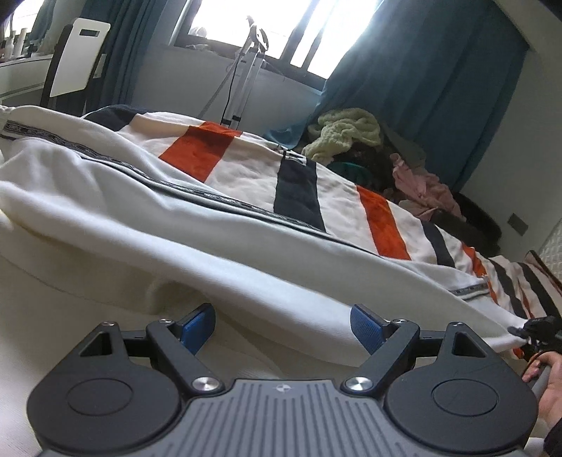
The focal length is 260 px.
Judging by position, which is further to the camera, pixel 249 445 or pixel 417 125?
pixel 417 125

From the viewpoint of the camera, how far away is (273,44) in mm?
1382

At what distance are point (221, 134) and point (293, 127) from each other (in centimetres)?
107.8

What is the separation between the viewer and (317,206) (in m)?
0.488

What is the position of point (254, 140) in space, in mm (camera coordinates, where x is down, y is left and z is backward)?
(-232, 66, -551)

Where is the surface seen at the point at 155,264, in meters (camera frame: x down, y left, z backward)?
(0.012, 0.074, -0.138)

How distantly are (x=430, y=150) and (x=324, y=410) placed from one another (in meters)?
2.047

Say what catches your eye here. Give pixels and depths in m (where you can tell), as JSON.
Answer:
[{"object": "striped bedspread", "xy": [242, 172], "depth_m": 0.454}, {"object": "stand", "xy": [246, 70], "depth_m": 1.212}, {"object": "blue curtains", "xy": [421, 88], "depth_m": 1.360}, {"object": "white chair", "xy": [75, 63]}]

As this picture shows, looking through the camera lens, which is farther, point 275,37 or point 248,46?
point 275,37

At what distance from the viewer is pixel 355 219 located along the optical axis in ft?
1.677

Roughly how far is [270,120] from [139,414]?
5.477 ft

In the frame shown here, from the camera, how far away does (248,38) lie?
1.043 metres

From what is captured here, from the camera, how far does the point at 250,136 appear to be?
0.575 metres

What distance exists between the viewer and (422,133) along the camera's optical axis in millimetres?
1554

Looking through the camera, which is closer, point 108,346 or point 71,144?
point 108,346

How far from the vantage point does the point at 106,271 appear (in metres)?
0.144

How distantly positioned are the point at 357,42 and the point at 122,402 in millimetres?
1760

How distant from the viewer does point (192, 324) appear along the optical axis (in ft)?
0.364
